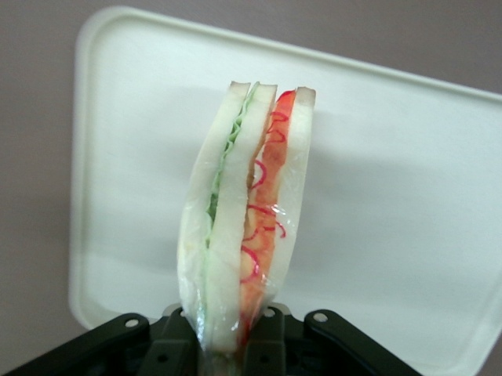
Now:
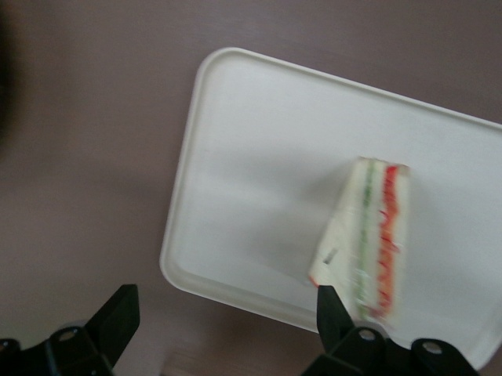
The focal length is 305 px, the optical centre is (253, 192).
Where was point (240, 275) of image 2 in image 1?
hidden
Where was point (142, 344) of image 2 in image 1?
out of view
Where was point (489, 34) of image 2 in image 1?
out of view
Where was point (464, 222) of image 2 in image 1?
[448, 216]
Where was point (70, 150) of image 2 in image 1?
out of view
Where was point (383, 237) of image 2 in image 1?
moved
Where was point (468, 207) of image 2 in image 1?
[451, 197]
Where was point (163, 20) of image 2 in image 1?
out of view
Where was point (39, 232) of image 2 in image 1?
out of view
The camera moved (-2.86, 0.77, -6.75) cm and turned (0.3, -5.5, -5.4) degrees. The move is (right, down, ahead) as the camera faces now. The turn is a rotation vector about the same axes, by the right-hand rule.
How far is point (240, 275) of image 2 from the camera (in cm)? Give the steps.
In image 1: hidden, so can't triangulate
Depth ≈ 35.0 cm
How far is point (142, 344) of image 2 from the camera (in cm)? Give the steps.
In image 1: out of view, so can't triangulate
Depth ≈ 40.1 cm
